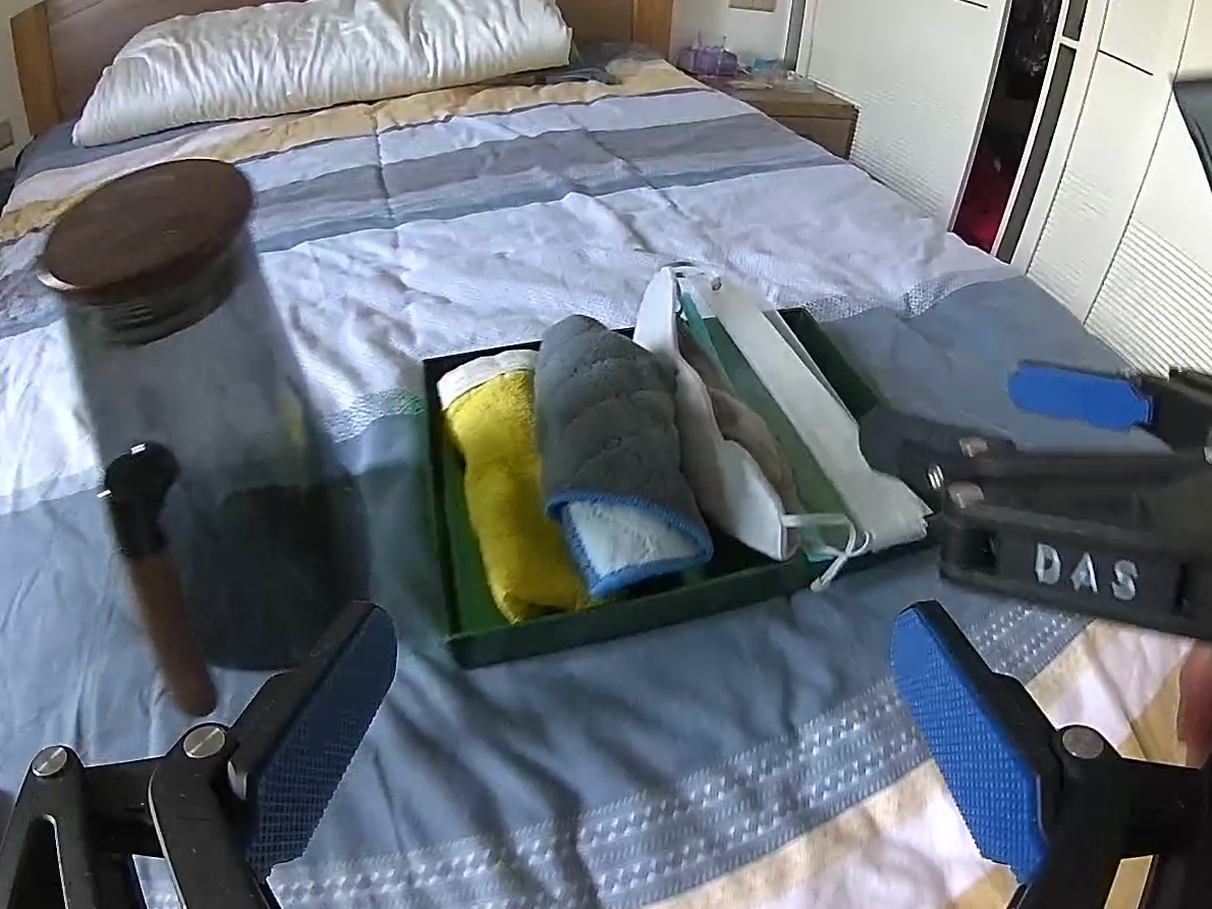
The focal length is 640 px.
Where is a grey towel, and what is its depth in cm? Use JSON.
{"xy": [619, 494], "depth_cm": 28.8}
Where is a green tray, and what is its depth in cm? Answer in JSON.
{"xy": [737, 577], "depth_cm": 29.8}
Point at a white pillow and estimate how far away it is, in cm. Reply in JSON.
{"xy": [365, 39], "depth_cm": 89.7}
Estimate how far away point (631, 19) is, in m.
1.386
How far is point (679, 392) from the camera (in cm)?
35.4
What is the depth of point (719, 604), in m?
0.309
